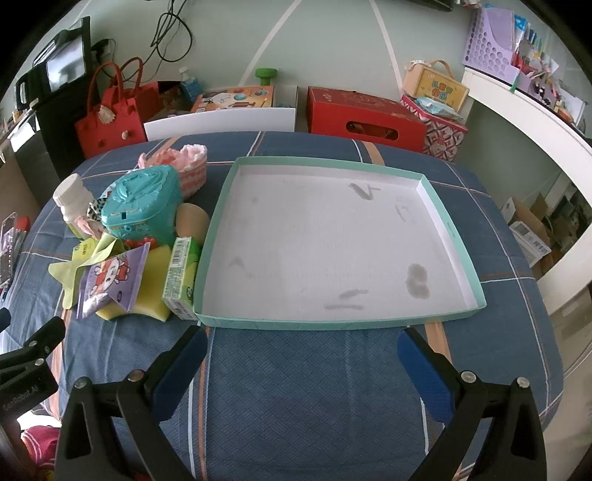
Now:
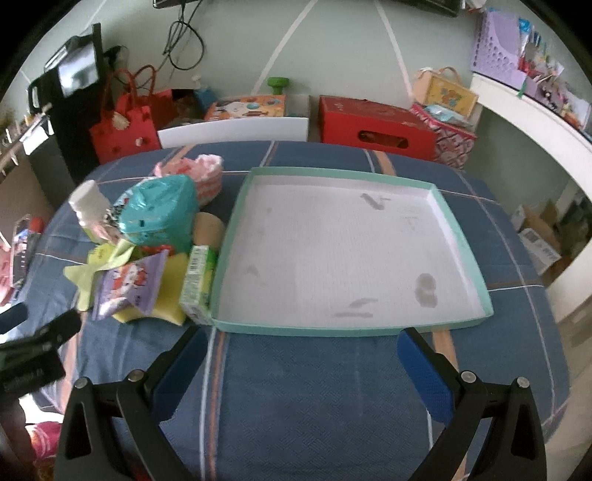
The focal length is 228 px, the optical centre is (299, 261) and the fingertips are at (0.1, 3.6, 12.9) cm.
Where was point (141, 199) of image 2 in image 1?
[124, 191]
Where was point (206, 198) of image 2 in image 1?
[190, 189]
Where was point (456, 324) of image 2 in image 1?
[449, 316]
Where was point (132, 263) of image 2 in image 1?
[114, 257]
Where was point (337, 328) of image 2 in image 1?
[327, 321]
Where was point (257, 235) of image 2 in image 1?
[242, 226]
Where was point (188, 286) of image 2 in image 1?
[170, 280]
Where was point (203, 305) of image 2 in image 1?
[186, 299]
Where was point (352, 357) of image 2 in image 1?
[343, 352]
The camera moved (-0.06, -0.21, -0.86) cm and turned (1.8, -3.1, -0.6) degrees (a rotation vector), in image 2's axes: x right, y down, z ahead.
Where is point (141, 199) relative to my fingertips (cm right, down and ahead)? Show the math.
Same point in image 1: (124, 191)
Lens distortion: too large to triangulate
Depth ≈ 18.7 cm
Right of the camera ≈ -16.2 cm
Down from the camera ≈ -6.3 cm
From the fingertips = (right, down, depth) - fingertips = (-16.2, -6.3, 18.7) - (0.1, 3.6, 12.9) = (-16.3, -9.9, 5.8) cm
Would closing now pinch that exact spot? no
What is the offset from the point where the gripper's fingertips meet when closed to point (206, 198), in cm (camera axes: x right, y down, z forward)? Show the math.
Same point in image 1: (190, 189)
Lens distortion: too large to triangulate
Depth ≈ 29.1 cm
Right of the camera ≈ -13.0 cm
Down from the camera ≈ -8.8 cm
From the fingertips = (right, down, depth) - fingertips = (-13.0, -8.8, 29.1) - (0.1, 3.6, 12.9) = (-13.1, -12.4, 16.2) cm
Would closing now pinch that exact spot? no
